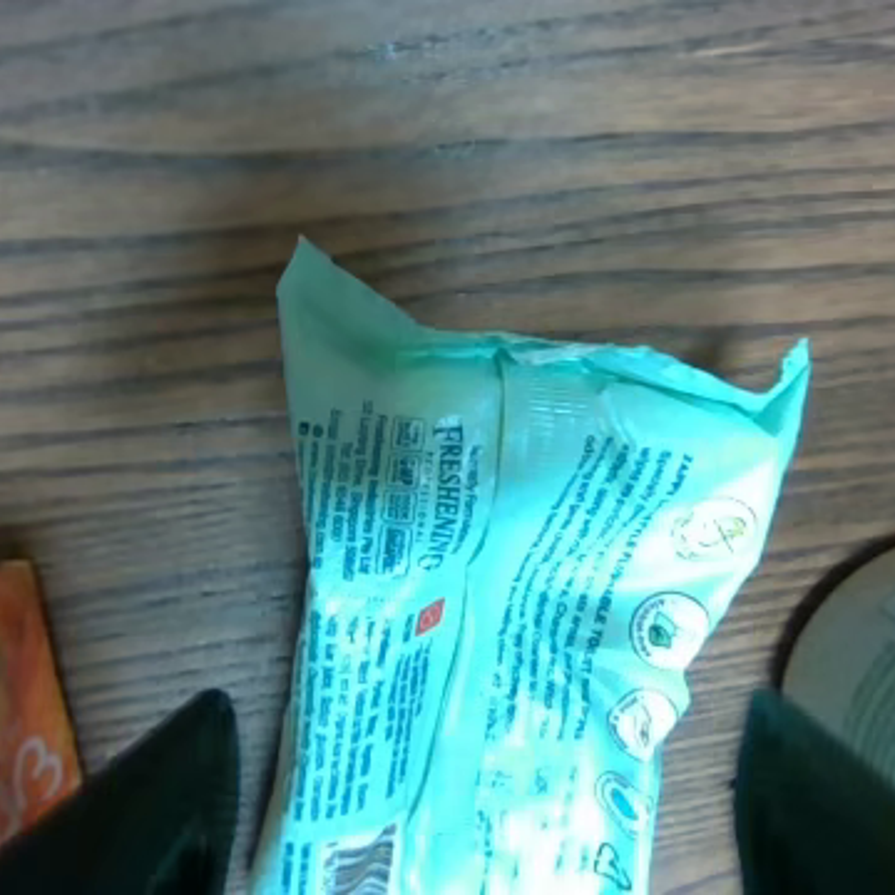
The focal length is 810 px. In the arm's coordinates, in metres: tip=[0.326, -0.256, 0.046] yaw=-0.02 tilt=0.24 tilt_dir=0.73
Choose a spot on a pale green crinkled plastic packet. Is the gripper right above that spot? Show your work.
Pale green crinkled plastic packet: pixel (538, 473)
Where the gripper would land: (438, 622)
Offset right in the image ≈ 0.014 m
Offset up in the image ≈ 0.024 m
Image right, in the arm's axes = (cos(yaw), sin(yaw)) = (cos(-0.02), sin(-0.02)) = (1.000, -0.020)
Image up, in the arm's axes = (-sin(yaw), cos(yaw)) = (0.020, 1.000)
Move = offset right × image right + offset up × image up = 0.014 × (1.000, -0.020) + 0.024 × (0.020, 1.000) = (0.014, 0.024) m
Target = tip + move = (0.326, -0.256) + (0.014, 0.024) = (0.340, -0.232) m
Length of the move = √(0.014² + 0.024²) = 0.028 m
Lined up (within 0.02 m)? 0.028 ≥ 0.02, so no
